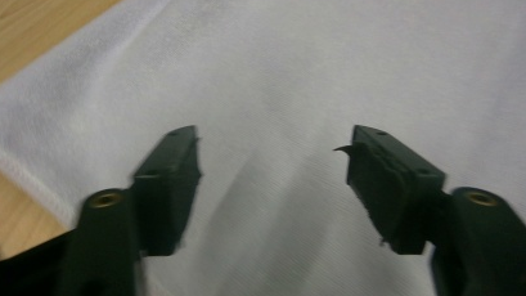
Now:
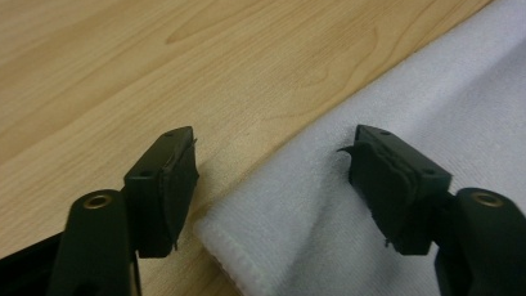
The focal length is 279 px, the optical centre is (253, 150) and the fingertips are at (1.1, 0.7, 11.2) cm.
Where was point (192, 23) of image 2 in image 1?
[18, 2]
